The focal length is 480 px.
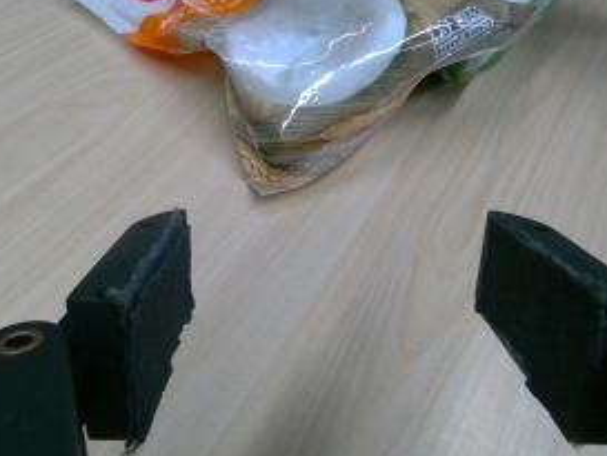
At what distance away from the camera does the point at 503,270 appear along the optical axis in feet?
0.305

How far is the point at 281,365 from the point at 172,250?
0.274ft

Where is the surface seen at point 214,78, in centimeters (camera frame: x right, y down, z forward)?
(-4.5, -7.5, 24.1)

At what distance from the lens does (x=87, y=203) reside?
187mm

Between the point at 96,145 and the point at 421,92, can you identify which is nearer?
the point at 96,145

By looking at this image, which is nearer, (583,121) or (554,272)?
(554,272)

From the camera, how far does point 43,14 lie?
26.0 centimetres

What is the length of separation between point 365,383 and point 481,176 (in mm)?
113

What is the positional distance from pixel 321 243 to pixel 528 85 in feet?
0.544

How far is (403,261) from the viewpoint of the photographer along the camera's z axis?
7.33 inches

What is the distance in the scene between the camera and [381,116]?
207mm

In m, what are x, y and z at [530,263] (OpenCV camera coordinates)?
(0.040, 0.006, 0.085)

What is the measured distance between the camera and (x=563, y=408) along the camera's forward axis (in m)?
0.077

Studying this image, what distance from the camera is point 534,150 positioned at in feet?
0.766

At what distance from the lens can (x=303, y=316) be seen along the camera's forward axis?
0.550 ft

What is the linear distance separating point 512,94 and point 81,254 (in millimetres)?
227

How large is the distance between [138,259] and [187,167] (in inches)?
5.16

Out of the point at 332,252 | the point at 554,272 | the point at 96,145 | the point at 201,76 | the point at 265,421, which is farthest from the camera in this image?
the point at 201,76

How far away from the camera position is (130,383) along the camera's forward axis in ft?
0.225

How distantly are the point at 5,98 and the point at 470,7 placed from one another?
0.218m

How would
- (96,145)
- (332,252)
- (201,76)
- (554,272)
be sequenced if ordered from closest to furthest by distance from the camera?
(554,272) < (332,252) < (96,145) < (201,76)

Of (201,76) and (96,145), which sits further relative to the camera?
(201,76)

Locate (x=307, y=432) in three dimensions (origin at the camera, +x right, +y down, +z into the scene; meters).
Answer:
(0.001, 0.061, 0.145)
